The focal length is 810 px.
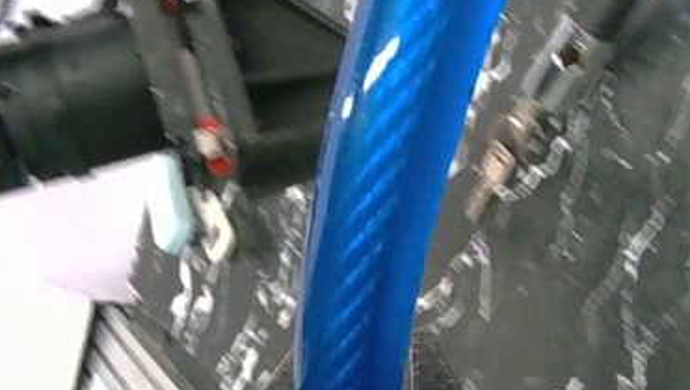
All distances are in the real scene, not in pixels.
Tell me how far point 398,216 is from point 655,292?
255 mm

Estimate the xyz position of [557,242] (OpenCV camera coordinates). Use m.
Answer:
(0.094, 0.021, 0.350)

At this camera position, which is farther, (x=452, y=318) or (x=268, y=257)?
(x=268, y=257)

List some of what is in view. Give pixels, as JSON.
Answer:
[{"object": "blue cable", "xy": [402, 132]}]

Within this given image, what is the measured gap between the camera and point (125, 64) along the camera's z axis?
0.305 metres

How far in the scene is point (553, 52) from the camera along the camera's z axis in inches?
13.82

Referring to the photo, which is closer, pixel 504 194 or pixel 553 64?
pixel 553 64

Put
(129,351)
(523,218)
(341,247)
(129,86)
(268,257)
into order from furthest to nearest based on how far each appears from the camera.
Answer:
1. (129,351)
2. (268,257)
3. (523,218)
4. (129,86)
5. (341,247)

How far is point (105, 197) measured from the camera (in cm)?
77.3

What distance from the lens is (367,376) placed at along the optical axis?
0.087 m

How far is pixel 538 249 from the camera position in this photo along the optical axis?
35.9 cm

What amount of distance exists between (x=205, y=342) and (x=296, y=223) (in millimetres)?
142

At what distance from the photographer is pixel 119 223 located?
786 mm

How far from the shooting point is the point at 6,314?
753 mm

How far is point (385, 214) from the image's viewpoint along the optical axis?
0.080m

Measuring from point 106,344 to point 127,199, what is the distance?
13.9 cm

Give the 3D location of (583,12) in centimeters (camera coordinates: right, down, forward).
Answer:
(9.7, -7.4, 32.7)

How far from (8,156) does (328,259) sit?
0.253 m
